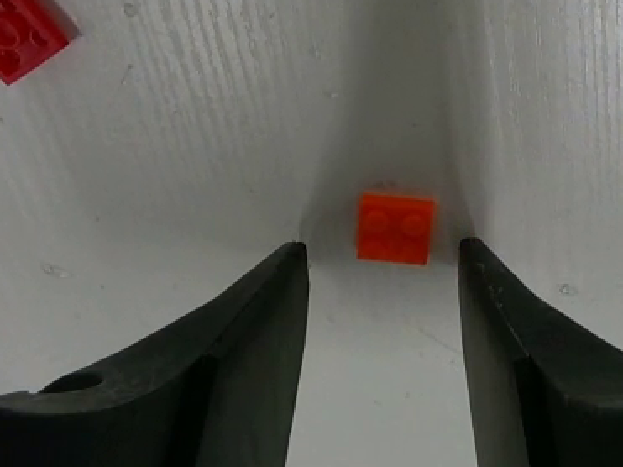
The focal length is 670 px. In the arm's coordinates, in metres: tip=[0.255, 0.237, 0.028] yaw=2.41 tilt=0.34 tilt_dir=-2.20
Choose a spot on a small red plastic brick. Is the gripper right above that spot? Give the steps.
Small red plastic brick: at (2, 22)
Going straight down, the gripper lands at: (383, 253)
Error right in the image ~ -0.070 m
Error up in the image ~ 0.054 m
Image right, in the arm's axes = (cos(yaw), sin(yaw)) = (cos(2.41), sin(2.41)) = (-0.744, 0.668)
Image up, in the arm's axes = (-sin(yaw), cos(yaw)) = (-0.668, -0.744)
Move = error right * image right + error up * image up = -0.070 * (-0.744, 0.668) + 0.054 * (-0.668, -0.744) = (0.016, -0.087) m
Goal = tip + move = (0.255, 0.237) + (0.016, -0.087) = (0.271, 0.150) m
Distance to move = sqrt(0.016**2 + (-0.087)**2) = 0.088 m
Lined up (within 0.02 m)? 0.088 >= 0.02, so no
